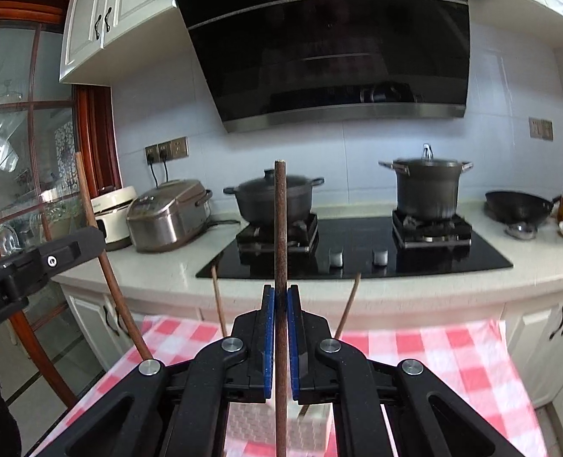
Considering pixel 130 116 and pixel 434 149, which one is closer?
pixel 434 149

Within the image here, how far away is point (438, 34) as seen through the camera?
53.0cm

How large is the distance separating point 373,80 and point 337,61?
13.0cm

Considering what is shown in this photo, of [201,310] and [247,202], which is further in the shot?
[247,202]

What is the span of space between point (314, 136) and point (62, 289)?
4.048 ft

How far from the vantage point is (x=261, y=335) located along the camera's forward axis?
0.084 metres

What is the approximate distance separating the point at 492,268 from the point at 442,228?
0.189 metres

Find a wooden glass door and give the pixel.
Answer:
(22, 153)

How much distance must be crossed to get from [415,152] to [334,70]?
441 millimetres

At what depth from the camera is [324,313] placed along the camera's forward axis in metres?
0.491

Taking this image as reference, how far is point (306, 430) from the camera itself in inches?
9.46

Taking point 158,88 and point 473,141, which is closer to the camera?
point 473,141

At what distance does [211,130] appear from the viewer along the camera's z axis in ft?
3.443

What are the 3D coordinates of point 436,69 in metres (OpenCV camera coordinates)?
(0.502, -0.513, 0.625)

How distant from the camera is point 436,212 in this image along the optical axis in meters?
0.605

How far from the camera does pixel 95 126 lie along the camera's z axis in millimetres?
1107

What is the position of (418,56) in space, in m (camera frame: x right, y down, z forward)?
(0.430, -0.539, 0.608)

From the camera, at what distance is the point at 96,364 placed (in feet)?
4.146
